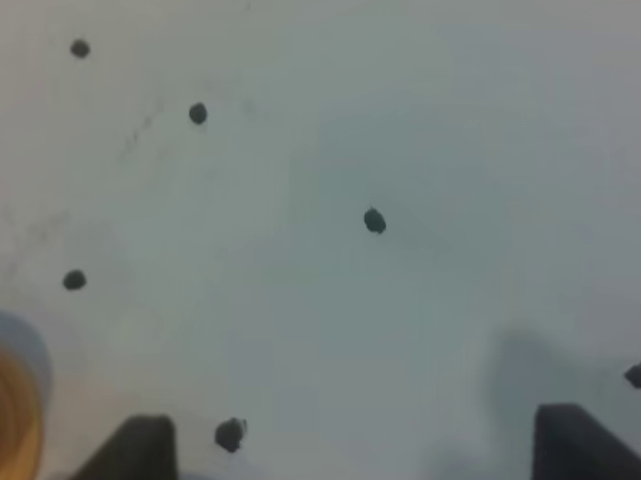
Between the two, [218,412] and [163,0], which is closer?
[218,412]

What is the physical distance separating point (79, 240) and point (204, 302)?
0.051m

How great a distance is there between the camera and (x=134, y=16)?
326 millimetres

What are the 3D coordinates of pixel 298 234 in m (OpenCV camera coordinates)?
(-0.007, -0.002, 0.284)

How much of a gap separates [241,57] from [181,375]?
0.116 m

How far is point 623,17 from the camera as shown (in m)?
0.292

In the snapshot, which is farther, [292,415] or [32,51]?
[32,51]

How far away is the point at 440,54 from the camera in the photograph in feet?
0.981

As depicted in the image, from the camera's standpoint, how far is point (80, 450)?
0.880 feet

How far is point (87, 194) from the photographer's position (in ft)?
0.991

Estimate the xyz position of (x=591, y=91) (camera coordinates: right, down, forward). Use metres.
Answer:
(0.089, -0.048, 0.284)

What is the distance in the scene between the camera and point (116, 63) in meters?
0.320

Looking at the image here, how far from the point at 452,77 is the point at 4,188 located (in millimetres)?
161

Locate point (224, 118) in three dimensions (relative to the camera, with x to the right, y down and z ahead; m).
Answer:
(-0.034, -0.043, 0.304)

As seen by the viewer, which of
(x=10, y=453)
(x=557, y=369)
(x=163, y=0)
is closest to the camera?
(x=10, y=453)

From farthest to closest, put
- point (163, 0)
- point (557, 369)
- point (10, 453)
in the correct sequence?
point (163, 0) → point (557, 369) → point (10, 453)

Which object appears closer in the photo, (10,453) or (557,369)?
(10,453)

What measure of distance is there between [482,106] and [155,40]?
0.122 metres

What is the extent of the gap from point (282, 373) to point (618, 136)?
13.0cm

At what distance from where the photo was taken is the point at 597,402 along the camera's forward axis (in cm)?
24.9

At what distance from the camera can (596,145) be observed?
277 mm

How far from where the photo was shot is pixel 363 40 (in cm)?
30.6

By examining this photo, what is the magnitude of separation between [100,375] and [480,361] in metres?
0.119
